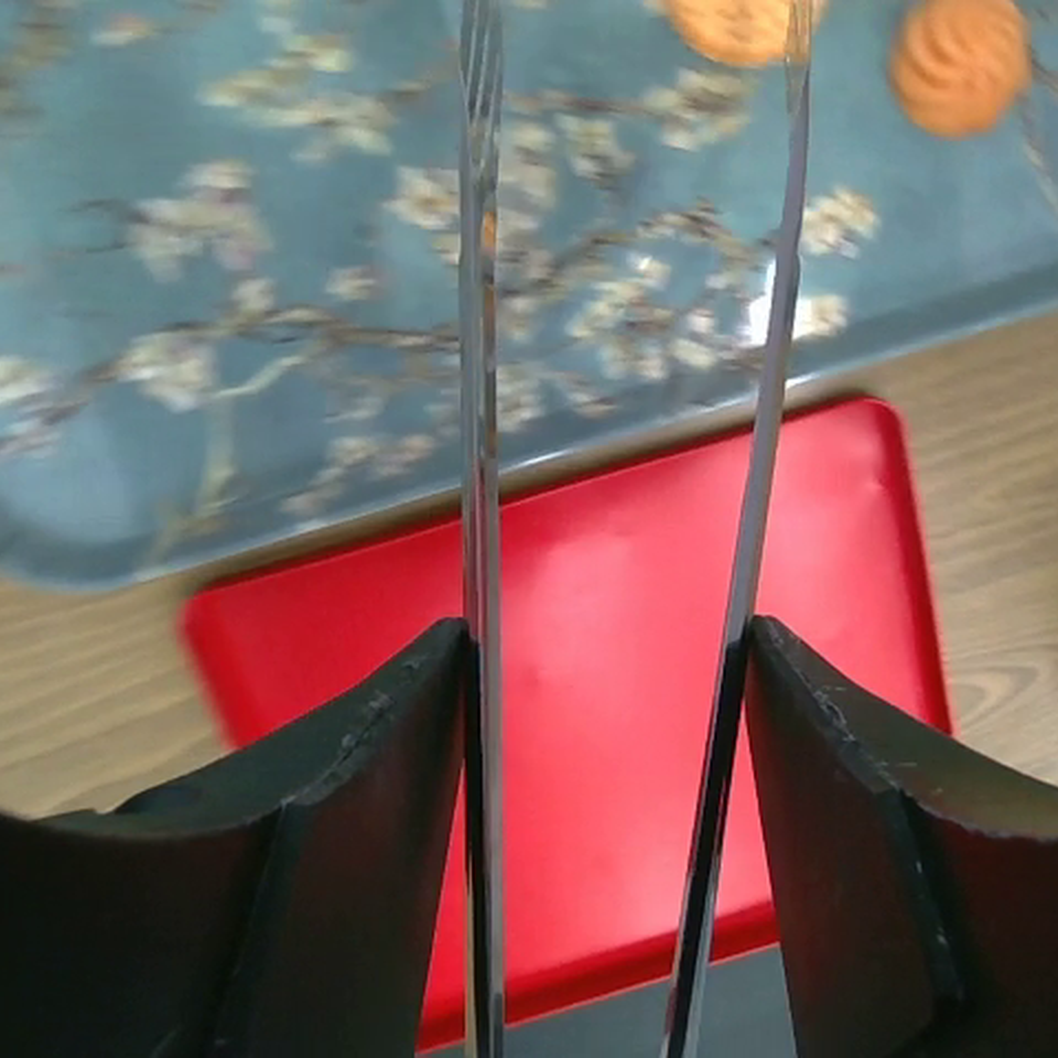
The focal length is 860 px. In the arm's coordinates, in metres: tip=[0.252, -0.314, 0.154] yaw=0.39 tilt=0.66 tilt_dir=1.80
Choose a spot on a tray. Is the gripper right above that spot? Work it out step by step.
Tray: at (179, 208)
Going straight down, the gripper lands at: (558, 491)
Error right in the picture: about -0.109 m
Error up in the picture: about 0.088 m
Picture right, in the arm's axes = (cos(yaw), sin(yaw)) = (cos(0.39), sin(0.39)) = (0.925, 0.380)
Picture up, in the arm's axes = (-sin(yaw), cos(yaw)) = (-0.380, 0.925)
Move = error right * picture right + error up * picture up = -0.109 * (0.925, 0.380) + 0.088 * (-0.380, 0.925) = (-0.134, 0.040) m
Goal = tip + move = (0.252, -0.314) + (-0.134, 0.040) = (0.118, -0.274) m
Distance to move = sqrt((-0.134)^2 + 0.040^2) = 0.140 m
Lined up (within 0.02 m)? 0.140 >= 0.02, so no
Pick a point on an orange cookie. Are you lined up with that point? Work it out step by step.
Orange cookie: at (964, 49)
Going straight down, the gripper lands at: (558, 491)
Error right in the picture: about 0.120 m
Error up in the picture: about 0.132 m
Picture right, in the arm's axes = (cos(yaw), sin(yaw)) = (cos(0.39), sin(0.39)) = (0.925, 0.380)
Picture up, in the arm's axes = (-sin(yaw), cos(yaw)) = (-0.380, 0.925)
Move = error right * picture right + error up * picture up = 0.120 * (0.925, 0.380) + 0.132 * (-0.380, 0.925) = (0.061, 0.168) m
Goal = tip + move = (0.252, -0.314) + (0.061, 0.168) = (0.313, -0.146) m
Distance to move = sqrt(0.061^2 + 0.168^2) = 0.179 m
Lined up (within 0.02 m)? 0.179 >= 0.02, so no
